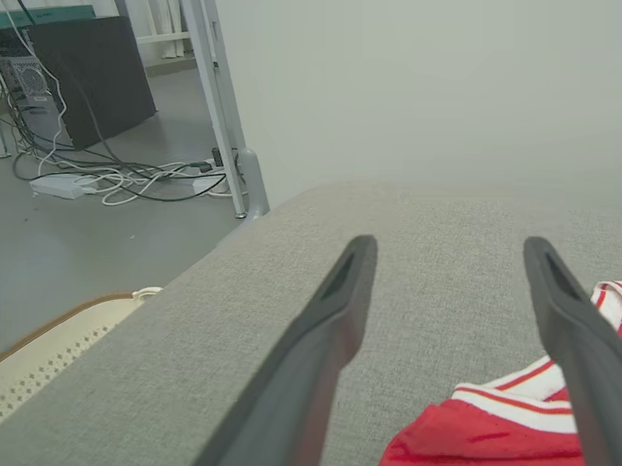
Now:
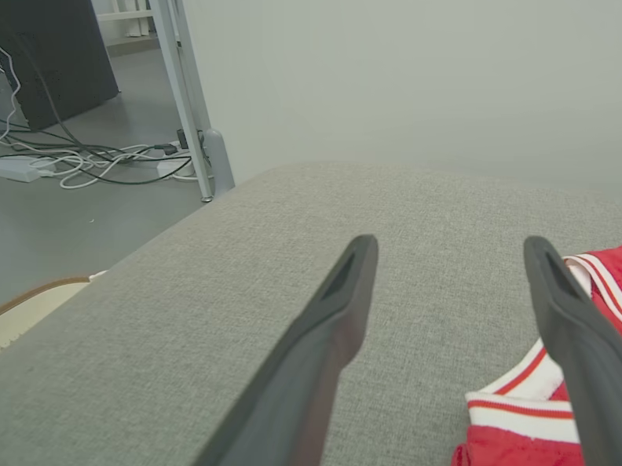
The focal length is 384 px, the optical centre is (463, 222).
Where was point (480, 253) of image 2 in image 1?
[516, 279]
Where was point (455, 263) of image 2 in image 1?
[493, 288]
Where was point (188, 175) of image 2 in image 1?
[223, 191]
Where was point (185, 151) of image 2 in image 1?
[220, 168]
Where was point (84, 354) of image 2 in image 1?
[142, 379]
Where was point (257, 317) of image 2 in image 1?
hidden
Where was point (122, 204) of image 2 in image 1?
[160, 220]
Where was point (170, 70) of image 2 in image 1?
[208, 93]
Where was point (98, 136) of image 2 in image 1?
[138, 154]
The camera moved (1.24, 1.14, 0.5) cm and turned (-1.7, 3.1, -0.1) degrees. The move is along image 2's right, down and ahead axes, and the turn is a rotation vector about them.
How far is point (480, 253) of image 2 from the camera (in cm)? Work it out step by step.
Same point in image 1: (516, 279)
Lens distortion: small
Corrected for the turn = (516, 279) rotated by (1.7, -3.1, 0.1) degrees = (495, 267)
Shift in x = 495 - 480 = 15 px
Pixels from centre = 495 - 463 = 32 px
Depth = (focal length * move right - pixels from centre * move ahead) / shift = (384 * 1.24 - 32 * 0.5) / 15 = (476.16 - 16) / 15 = 460.16 / 15 = 30.7 cm
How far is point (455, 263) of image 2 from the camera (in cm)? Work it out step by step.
Same point in image 1: (493, 288)
Lens distortion: small
Corrected for the turn = (493, 288) rotated by (1.7, -3.1, 0.1) degrees = (472, 276)
Shift in x = 472 - 455 = 17 px
Pixels from centre = 472 - 463 = 9 px
Depth = (focal length * move right - pixels from centre * move ahead) / shift = (384 * 1.24 - 9 * 0.5) / 17 = (476.16 - 4.5) / 17 = 471.66 / 17 = 27.7 cm
